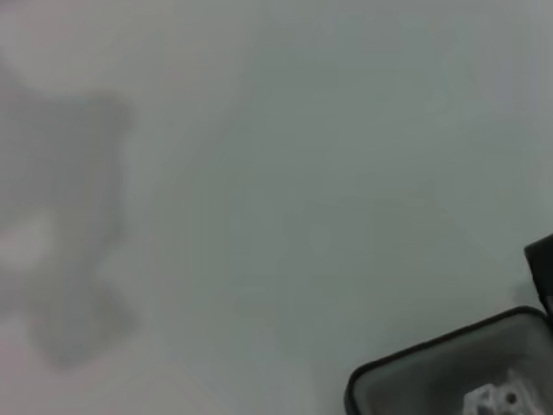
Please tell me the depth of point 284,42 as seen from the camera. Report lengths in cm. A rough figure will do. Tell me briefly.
30 cm.

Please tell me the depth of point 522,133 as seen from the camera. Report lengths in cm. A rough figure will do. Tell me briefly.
29 cm.

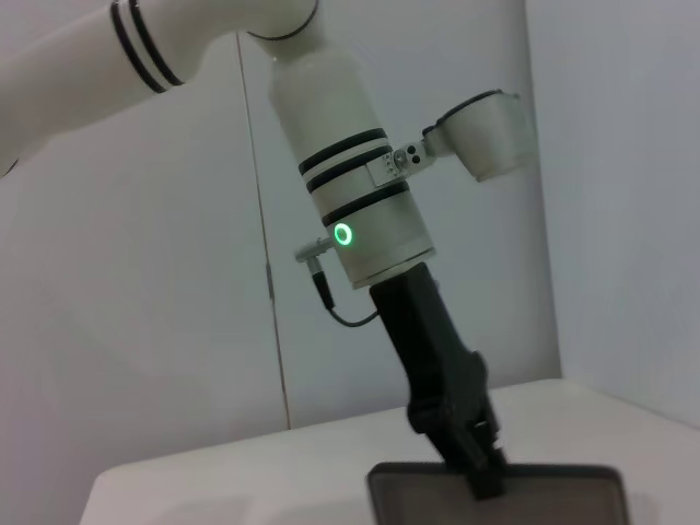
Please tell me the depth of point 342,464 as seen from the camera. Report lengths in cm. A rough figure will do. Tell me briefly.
67 cm.

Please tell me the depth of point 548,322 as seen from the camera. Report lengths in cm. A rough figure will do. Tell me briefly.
88 cm.

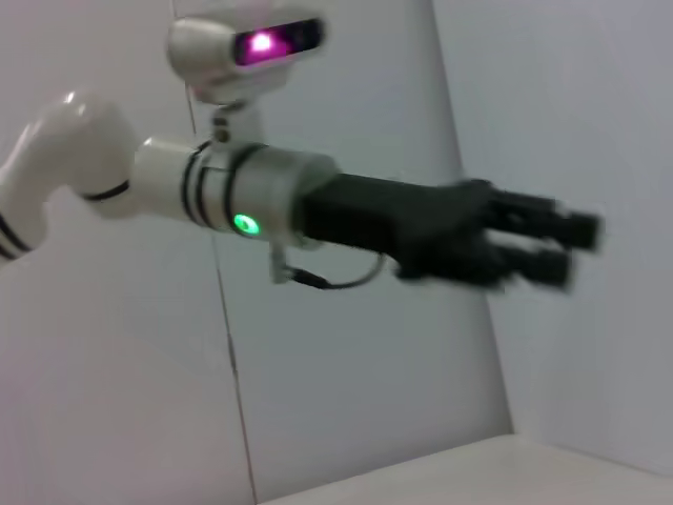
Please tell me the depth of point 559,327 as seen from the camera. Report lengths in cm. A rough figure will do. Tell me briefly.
77 cm.

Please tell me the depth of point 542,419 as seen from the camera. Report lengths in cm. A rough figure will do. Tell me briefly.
83 cm.

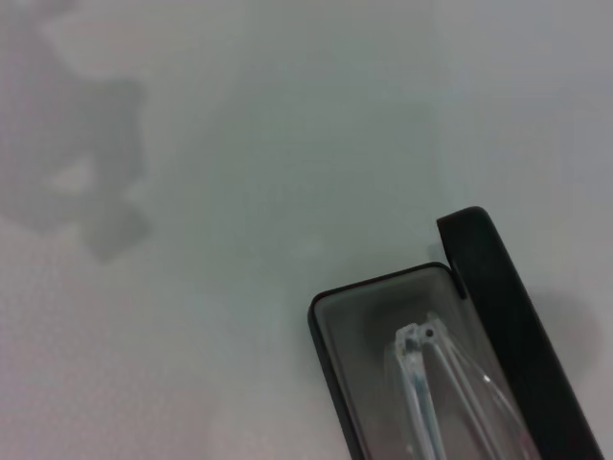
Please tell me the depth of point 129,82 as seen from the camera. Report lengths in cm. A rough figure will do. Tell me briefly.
28 cm.

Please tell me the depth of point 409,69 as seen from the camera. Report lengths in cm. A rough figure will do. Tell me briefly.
32 cm.

